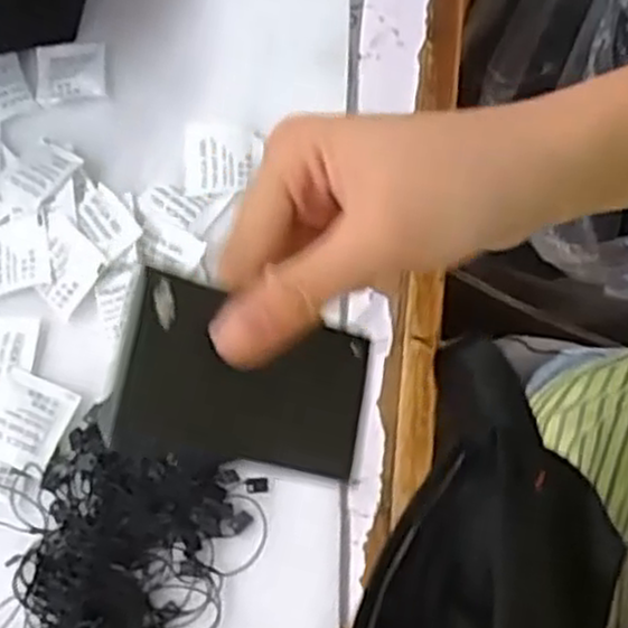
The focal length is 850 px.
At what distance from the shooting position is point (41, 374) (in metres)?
0.421

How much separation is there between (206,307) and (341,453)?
2.65 inches

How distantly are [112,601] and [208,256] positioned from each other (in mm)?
170

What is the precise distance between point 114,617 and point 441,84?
31.8cm

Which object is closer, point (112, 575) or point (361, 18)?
point (112, 575)

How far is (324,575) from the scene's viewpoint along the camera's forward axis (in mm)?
386

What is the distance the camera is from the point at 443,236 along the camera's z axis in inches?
9.82

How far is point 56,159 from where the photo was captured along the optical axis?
451mm

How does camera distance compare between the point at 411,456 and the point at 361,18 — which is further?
the point at 361,18

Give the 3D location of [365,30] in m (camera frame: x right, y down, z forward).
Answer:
(0.029, -0.161, 0.484)

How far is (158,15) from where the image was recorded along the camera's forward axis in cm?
49.4

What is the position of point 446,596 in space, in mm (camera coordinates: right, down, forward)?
(50, 107, 327)

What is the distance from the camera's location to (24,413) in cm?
41.1

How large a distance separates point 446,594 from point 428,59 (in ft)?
0.943

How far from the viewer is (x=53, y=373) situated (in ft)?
1.383

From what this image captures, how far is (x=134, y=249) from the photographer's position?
43.2cm

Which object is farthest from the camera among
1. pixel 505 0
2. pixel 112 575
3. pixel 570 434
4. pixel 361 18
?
pixel 505 0

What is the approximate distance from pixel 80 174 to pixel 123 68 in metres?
0.072

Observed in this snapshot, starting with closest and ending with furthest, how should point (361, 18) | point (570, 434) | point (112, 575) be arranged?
1. point (112, 575)
2. point (570, 434)
3. point (361, 18)

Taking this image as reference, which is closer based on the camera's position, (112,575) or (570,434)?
(112,575)

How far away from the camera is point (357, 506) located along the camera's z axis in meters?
0.395

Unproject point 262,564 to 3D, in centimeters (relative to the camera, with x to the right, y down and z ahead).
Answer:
(-2.3, 11.4, 38.7)

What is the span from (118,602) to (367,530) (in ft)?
0.381
